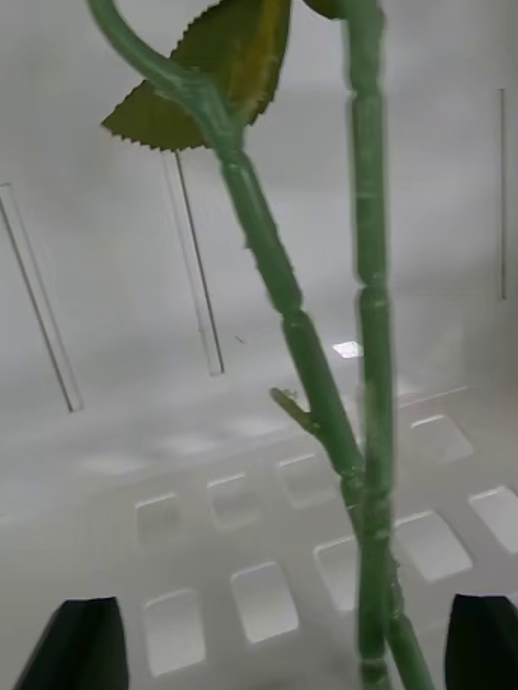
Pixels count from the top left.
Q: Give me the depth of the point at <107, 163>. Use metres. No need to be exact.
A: The camera is 0.17 metres from the point at <107, 163>.
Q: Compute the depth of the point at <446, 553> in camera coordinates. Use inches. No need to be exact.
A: About 7 inches.
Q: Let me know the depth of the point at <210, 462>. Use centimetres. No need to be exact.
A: Estimated at 21 centimetres.
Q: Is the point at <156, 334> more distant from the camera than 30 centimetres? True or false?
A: False.
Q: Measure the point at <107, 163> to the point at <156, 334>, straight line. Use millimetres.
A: About 54 millimetres.
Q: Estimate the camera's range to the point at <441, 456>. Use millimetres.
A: Around 201 millimetres.
